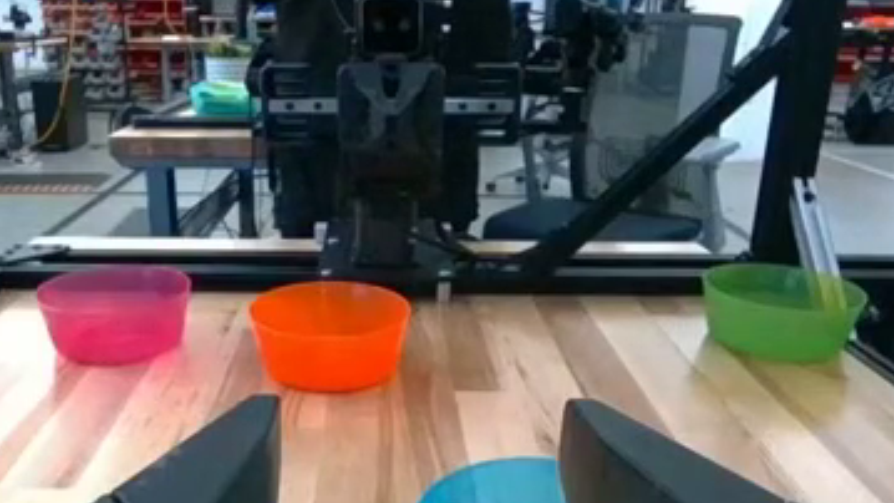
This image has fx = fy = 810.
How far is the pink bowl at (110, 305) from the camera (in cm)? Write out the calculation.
Real size ≈ 10.2 cm
Edge pixels: (46, 316), (183, 316)
Size in pixels = 183 - 46 = 137 px
Distance = focal length × real size / size in pixels = 810 × 10.2 / 137 = 60.3 cm
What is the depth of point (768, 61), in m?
0.694
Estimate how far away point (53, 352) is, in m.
0.629
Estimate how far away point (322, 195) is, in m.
0.900
